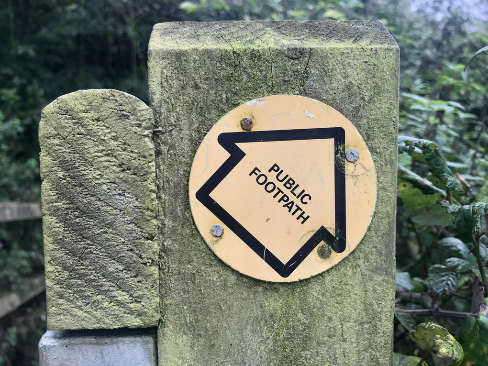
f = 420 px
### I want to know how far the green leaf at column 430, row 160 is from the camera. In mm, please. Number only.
205

